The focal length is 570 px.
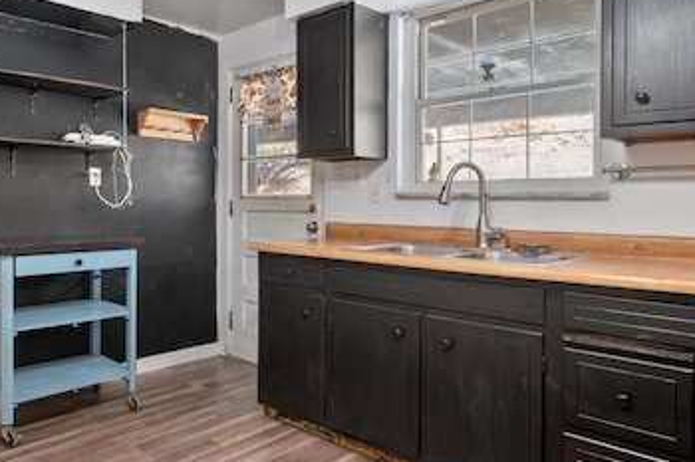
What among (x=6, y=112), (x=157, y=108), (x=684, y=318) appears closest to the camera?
(x=684, y=318)

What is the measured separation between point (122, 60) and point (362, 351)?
236 centimetres

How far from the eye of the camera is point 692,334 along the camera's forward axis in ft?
6.26

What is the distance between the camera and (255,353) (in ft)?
13.2

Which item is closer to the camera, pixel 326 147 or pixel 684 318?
pixel 684 318

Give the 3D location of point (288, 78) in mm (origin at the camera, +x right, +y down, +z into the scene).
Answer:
(-416, -1045, 3858)

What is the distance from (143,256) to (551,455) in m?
2.58

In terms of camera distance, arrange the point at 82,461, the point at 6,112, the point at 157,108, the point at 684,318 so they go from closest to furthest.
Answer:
the point at 684,318
the point at 82,461
the point at 6,112
the point at 157,108

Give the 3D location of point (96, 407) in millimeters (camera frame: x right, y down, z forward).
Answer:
(-1374, 966, 2975)

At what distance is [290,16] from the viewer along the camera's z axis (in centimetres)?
326

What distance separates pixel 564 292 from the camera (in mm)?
2112

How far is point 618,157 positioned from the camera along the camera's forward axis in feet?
8.50

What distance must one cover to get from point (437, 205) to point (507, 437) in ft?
4.08

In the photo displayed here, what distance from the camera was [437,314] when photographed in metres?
2.39

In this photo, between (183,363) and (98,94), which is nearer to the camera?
(98,94)

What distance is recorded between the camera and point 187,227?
3.92 metres

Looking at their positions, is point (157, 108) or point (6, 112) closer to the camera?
point (6, 112)

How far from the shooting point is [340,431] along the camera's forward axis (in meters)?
2.71

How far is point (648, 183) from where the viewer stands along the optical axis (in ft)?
8.30

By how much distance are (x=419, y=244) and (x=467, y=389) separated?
96 centimetres

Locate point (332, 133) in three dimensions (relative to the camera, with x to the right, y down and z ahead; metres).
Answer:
(-0.10, -0.53, 3.12)

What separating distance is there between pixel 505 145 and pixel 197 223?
83.2 inches

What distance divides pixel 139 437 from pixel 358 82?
211cm
